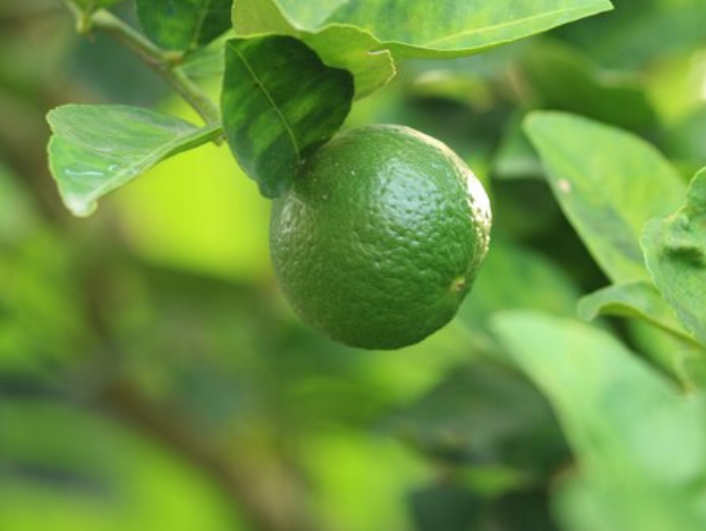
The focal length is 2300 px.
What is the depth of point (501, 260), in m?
0.662
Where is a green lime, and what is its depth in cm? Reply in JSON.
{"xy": [380, 236], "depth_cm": 51.3}
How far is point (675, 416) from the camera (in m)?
0.422
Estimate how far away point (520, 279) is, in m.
0.663
